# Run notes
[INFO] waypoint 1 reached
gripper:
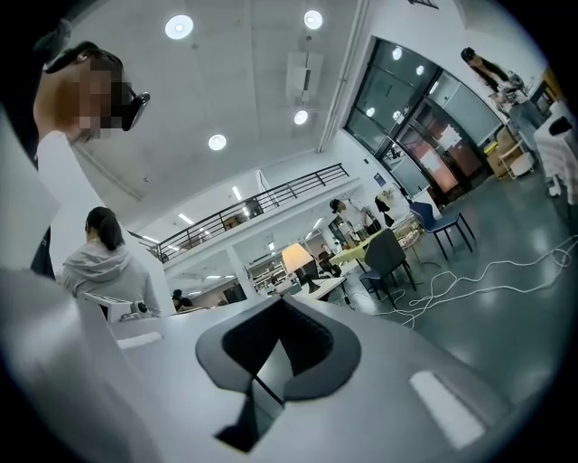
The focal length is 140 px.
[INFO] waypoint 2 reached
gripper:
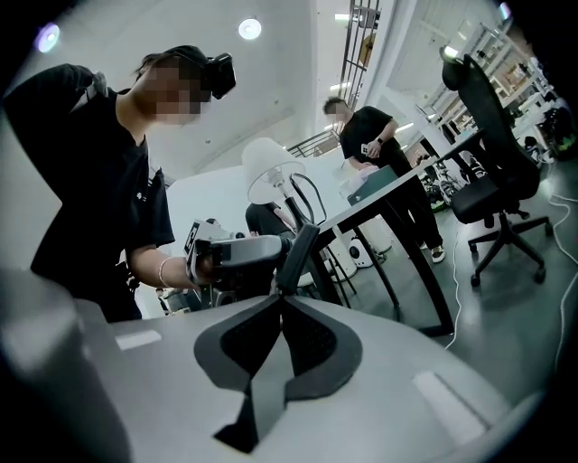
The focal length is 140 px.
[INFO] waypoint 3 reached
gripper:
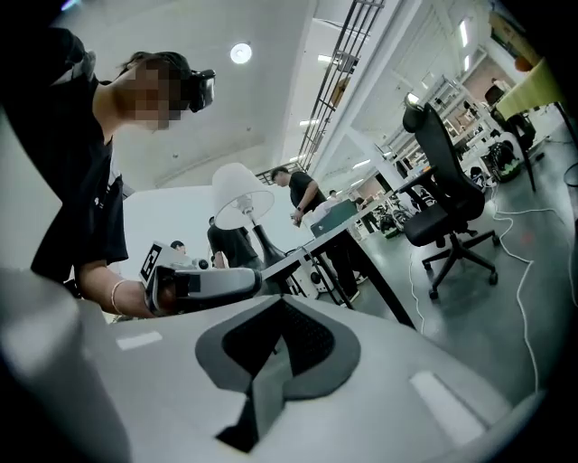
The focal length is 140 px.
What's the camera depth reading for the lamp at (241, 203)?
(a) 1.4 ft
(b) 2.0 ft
(a) 1.4 ft

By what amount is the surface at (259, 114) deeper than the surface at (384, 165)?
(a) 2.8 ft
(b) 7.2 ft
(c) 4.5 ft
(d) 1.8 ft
(b) 7.2 ft

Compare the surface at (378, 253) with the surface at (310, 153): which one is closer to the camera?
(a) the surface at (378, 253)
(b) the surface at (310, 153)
(a) the surface at (378, 253)

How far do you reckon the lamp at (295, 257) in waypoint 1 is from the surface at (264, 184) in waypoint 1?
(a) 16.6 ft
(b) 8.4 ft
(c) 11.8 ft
(a) 16.6 ft

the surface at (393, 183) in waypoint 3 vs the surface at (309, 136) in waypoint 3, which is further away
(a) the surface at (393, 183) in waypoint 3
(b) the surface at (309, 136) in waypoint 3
(b) the surface at (309, 136) in waypoint 3

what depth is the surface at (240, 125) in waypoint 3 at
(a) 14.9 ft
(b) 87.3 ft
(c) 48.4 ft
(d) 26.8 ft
(a) 14.9 ft

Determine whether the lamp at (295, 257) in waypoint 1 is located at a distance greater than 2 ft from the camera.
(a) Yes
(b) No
(a) Yes

